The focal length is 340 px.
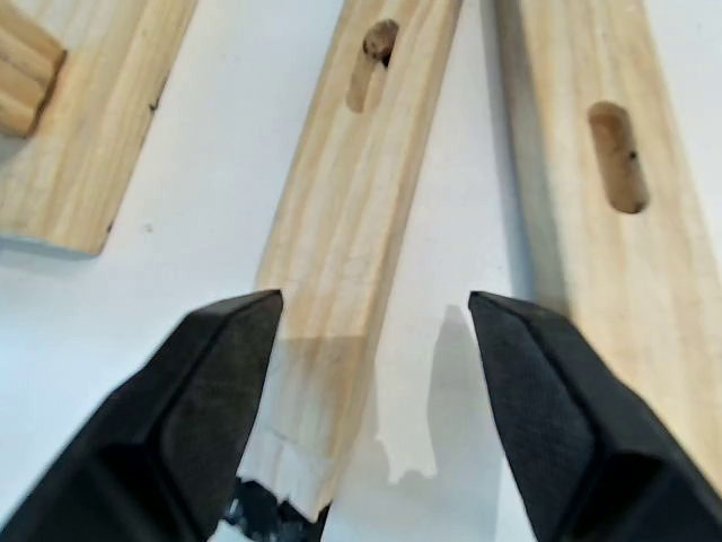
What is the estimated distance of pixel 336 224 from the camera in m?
0.11

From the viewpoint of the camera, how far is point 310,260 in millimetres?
112

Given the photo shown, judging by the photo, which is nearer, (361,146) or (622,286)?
(622,286)

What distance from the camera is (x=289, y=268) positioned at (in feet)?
0.37

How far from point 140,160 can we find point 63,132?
0.03 m

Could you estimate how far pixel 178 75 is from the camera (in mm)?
157

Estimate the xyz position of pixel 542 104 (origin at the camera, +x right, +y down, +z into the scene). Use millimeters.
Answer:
(54, -56, 105)

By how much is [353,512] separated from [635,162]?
0.13 metres

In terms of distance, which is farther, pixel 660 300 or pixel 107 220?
pixel 107 220

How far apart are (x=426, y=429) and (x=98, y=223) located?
0.15m

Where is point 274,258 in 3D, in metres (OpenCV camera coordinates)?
(-0.031, -0.010, 0.115)

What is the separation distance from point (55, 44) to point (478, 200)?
183 mm

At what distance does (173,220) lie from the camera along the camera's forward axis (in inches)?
5.54

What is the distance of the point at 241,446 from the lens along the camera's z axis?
7.7 cm

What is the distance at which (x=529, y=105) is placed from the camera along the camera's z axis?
0.363 ft

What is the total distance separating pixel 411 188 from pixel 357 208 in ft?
0.07

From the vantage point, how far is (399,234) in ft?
0.39

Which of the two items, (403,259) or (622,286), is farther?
(403,259)

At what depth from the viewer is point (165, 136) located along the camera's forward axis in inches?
5.93

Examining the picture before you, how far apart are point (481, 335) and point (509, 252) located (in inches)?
1.44

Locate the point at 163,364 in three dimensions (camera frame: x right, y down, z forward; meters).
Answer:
(-0.036, 0.014, 0.061)
